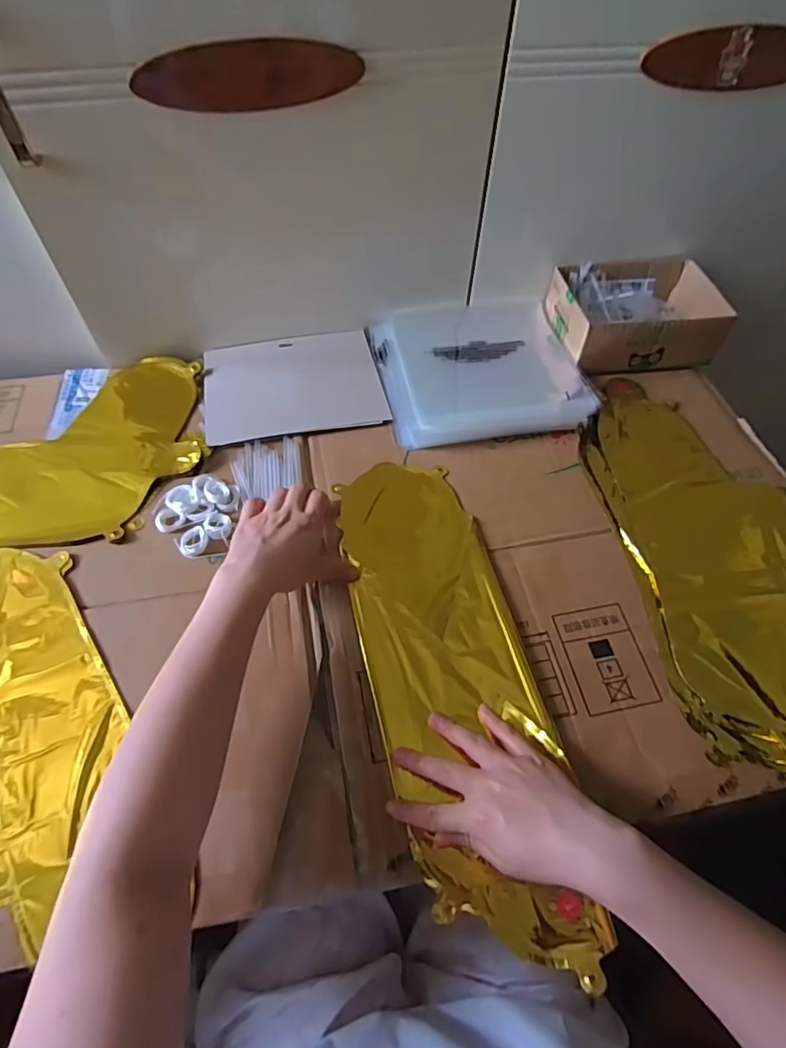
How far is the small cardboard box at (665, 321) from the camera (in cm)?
67.5
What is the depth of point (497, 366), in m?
0.640
